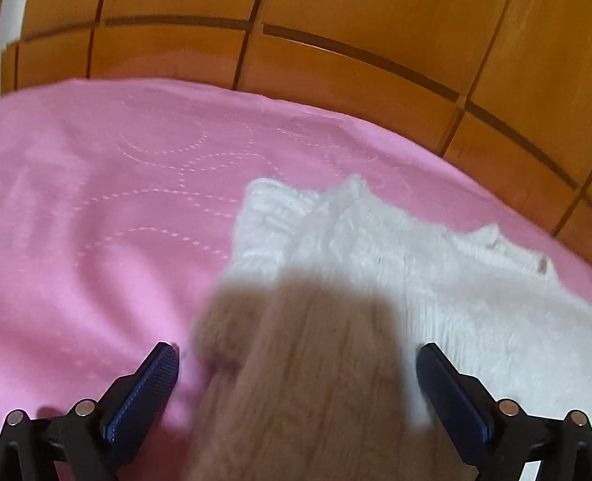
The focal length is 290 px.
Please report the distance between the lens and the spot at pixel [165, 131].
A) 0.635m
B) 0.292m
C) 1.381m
B) 0.292m
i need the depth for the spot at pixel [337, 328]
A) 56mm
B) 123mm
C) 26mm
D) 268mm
B) 123mm
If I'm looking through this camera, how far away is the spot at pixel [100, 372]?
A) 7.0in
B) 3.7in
B) 3.7in
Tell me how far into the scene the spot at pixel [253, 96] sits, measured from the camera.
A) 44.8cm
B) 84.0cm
A) 44.8cm
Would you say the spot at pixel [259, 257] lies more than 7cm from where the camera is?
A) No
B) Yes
B) Yes
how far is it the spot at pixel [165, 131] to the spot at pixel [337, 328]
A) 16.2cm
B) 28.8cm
B) 28.8cm
